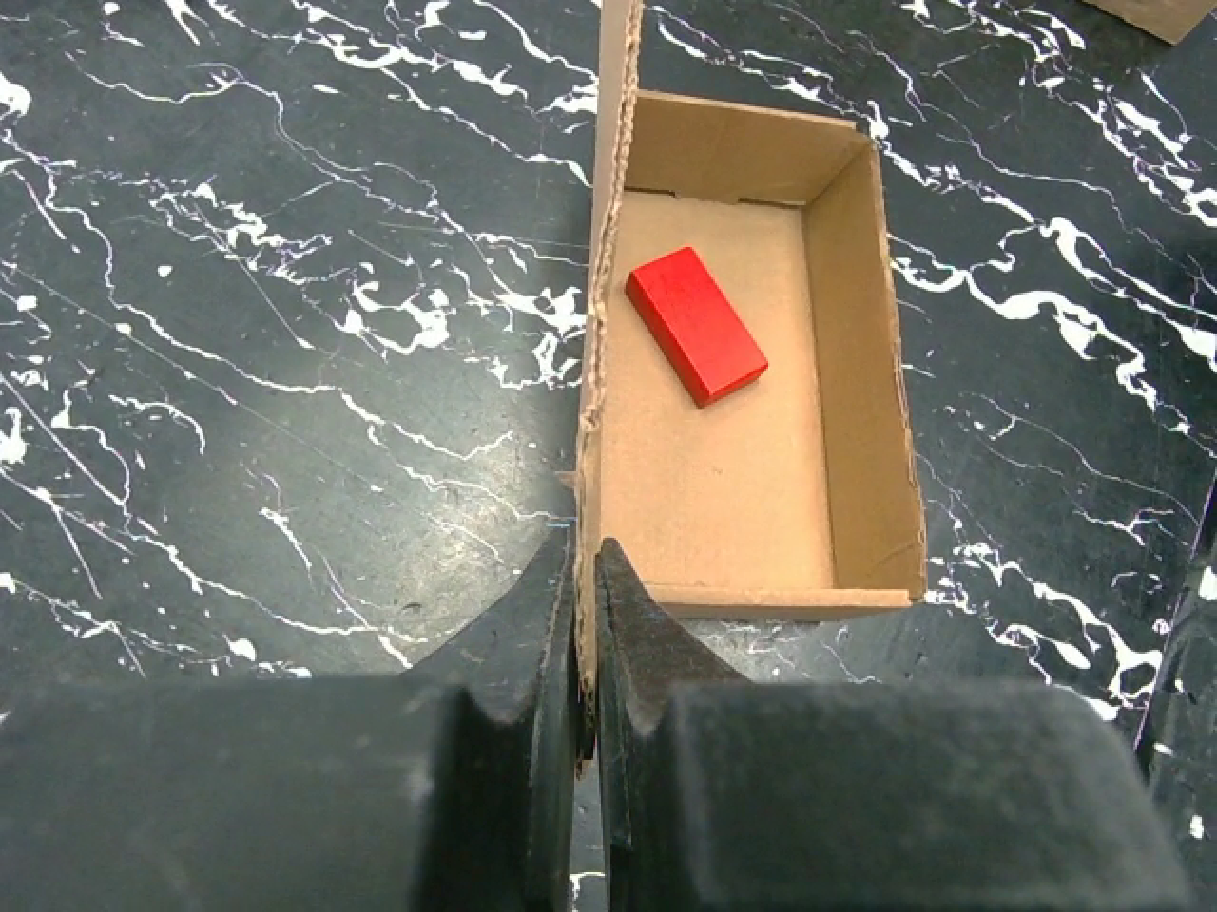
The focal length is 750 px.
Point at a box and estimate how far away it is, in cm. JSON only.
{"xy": [763, 504], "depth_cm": 27.9}
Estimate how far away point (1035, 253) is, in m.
0.34
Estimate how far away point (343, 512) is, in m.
0.27
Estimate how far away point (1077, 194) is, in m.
0.35
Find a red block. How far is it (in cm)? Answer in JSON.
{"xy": [681, 304], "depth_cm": 28.3}
